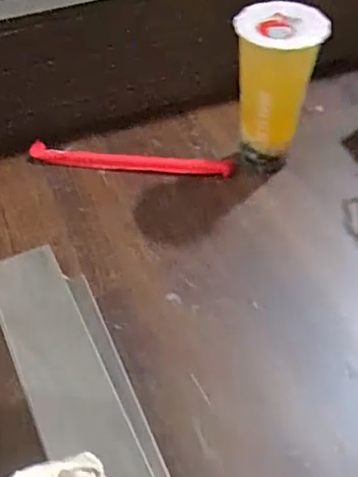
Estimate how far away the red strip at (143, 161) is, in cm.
72.4
